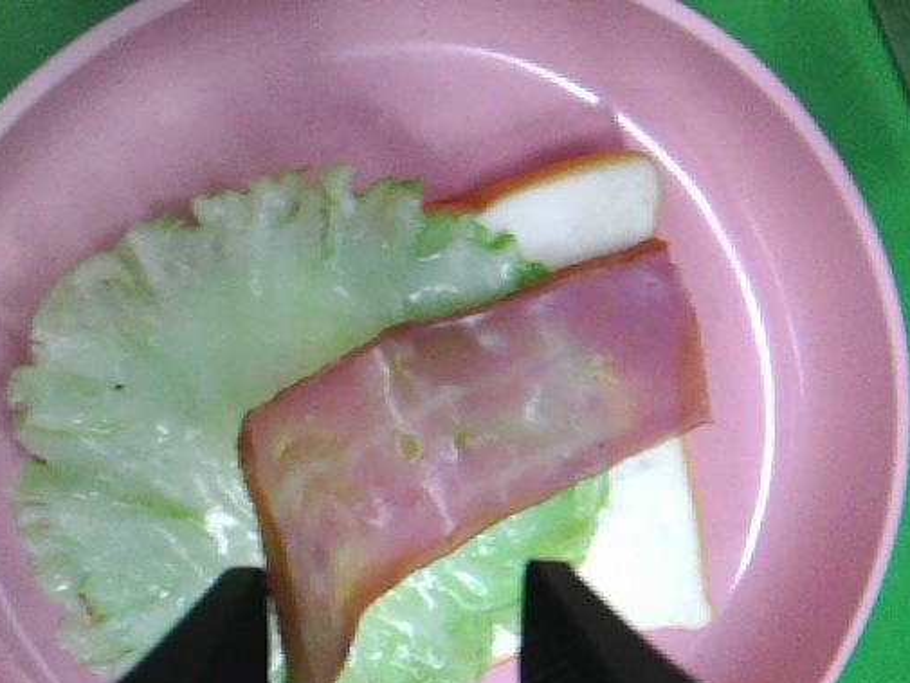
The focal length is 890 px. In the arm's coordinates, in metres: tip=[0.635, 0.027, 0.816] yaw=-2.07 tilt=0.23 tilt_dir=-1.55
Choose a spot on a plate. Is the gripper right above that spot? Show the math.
Plate: at (181, 100)
Going straight down, the gripper lands at: (329, 486)
Offset right in the image ~ -0.025 m
Offset up in the image ~ 0.071 m
Image right, in the arm's axes = (cos(yaw), sin(yaw)) = (cos(-2.07), sin(-2.07)) = (-0.479, -0.878)
Image up, in the arm's axes = (-sin(yaw), cos(yaw)) = (0.878, -0.479)
Move = offset right * image right + offset up * image up = -0.025 * (-0.479, -0.878) + 0.071 * (0.878, -0.479) = (0.074, -0.012) m
Target = tip + move = (0.635, 0.027) + (0.074, -0.012) = (0.709, 0.015) m
Length of the move = sqrt(0.074**2 + (-0.012)**2) = 0.075 m
Lined up (within 0.02 m)? 0.075 >= 0.02, so no
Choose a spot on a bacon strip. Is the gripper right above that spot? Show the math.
Bacon strip: at (460, 418)
Going straight down, the gripper lands at: (329, 486)
Offset right in the image ~ 0.024 m
Offset up in the image ~ 0.015 m
Image right, in the arm's axes = (cos(yaw), sin(yaw)) = (cos(-2.07), sin(-2.07)) = (-0.479, -0.878)
Image up, in the arm's axes = (-sin(yaw), cos(yaw)) = (0.878, -0.479)
Move = offset right * image right + offset up * image up = 0.024 * (-0.479, -0.878) + 0.015 * (0.878, -0.479) = (0.002, -0.028) m
Target = tip + move = (0.635, 0.027) + (0.002, -0.028) = (0.637, -0.001) m
Length of the move = sqrt(0.002**2 + (-0.028)**2) = 0.028 m
Lined up (within 0.02 m)? 0.028 >= 0.02, so no
